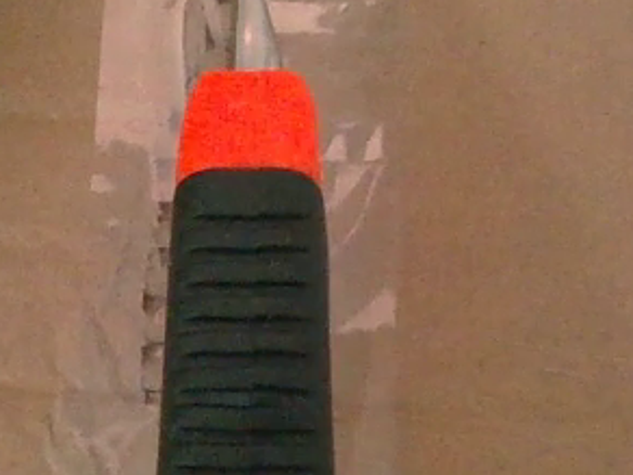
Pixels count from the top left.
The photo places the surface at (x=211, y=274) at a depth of 71 millimeters.
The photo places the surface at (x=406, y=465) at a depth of 120 millimeters.
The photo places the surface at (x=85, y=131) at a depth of 122 millimeters.
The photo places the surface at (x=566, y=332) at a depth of 127 millimeters.
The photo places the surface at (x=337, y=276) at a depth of 123 millimeters.
